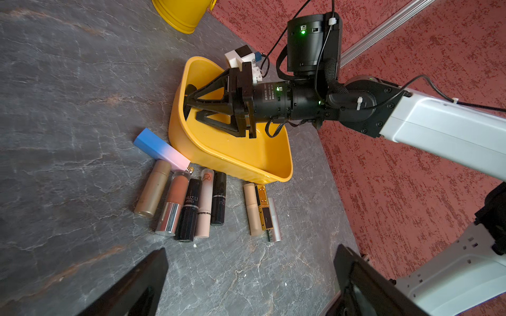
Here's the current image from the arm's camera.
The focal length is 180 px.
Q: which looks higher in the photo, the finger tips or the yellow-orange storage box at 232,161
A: the yellow-orange storage box at 232,161
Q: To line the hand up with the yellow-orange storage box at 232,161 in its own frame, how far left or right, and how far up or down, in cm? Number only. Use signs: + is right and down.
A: (-2.6, 3.3)
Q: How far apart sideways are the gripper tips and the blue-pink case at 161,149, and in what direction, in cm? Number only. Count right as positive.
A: -11.7
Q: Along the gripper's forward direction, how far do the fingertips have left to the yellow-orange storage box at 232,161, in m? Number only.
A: 0.162
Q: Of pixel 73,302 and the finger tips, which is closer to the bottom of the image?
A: pixel 73,302
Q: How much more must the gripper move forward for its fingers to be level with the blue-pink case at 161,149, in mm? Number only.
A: 150
